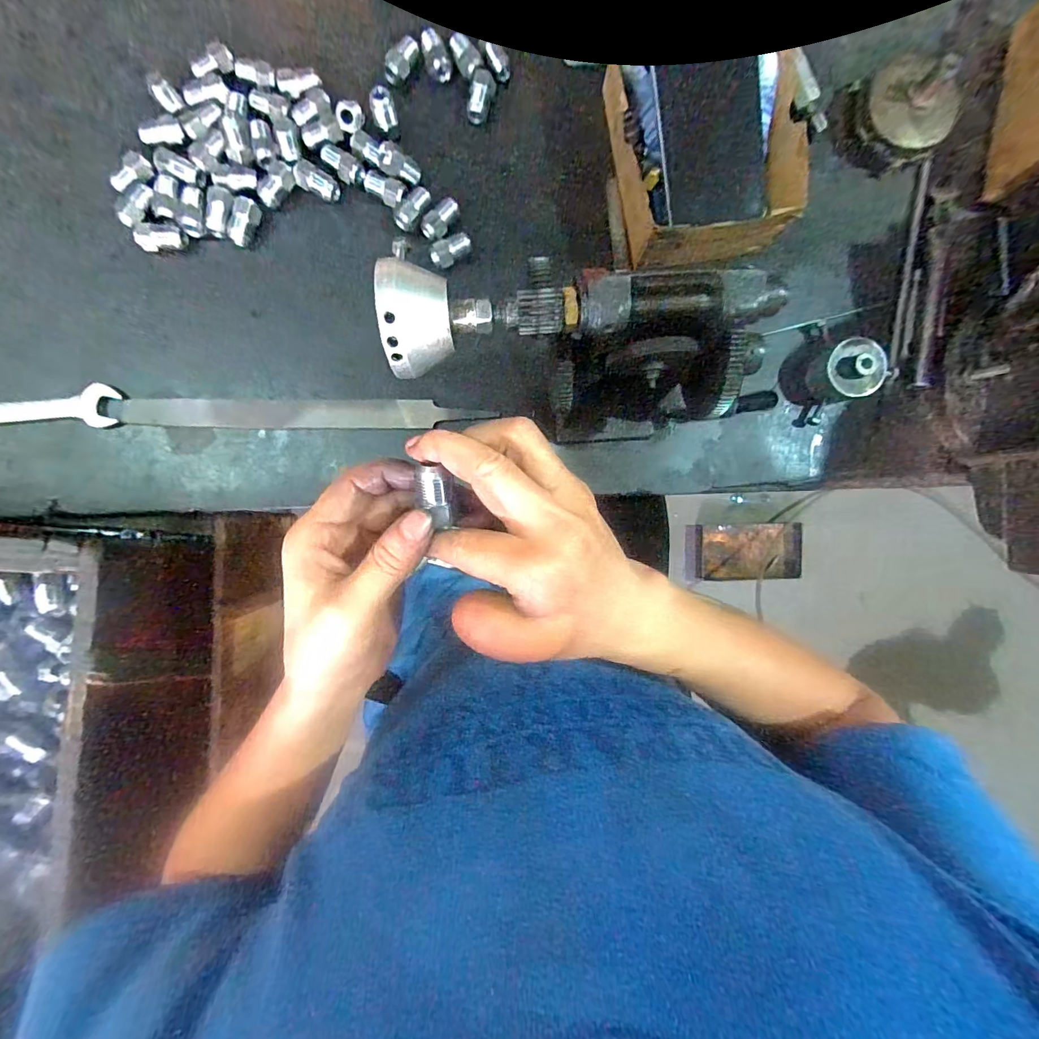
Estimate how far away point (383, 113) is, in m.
0.353
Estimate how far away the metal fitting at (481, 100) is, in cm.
37.2
